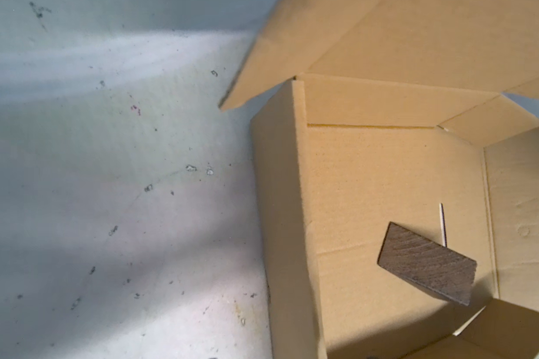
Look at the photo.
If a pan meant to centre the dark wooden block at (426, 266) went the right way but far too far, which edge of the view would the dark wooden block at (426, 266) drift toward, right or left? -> left
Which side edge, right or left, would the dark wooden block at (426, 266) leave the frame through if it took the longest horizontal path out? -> left
